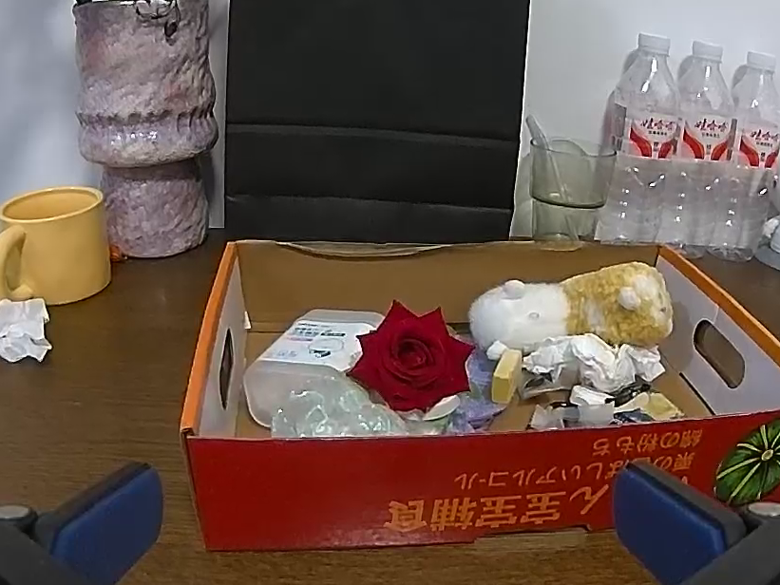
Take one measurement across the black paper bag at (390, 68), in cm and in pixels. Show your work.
Physical size ≈ 25.2 cm
Opposite edges: (225, 58), (525, 77)
Size in pixels = √((525 − 225)² + (77 − 58)²) = 301 px
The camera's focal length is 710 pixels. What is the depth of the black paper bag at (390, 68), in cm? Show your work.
Depth = focal length × physical size / size in pixels = 710 × 25.2 / 301 = 59.4 cm
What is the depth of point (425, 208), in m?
0.62
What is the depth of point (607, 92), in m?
0.69
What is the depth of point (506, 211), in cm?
61.4
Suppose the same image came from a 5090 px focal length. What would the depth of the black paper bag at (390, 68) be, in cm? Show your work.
Depth = focal length × physical size / size in pixels = 5090 × 25.2 / 301 = 426.1 cm
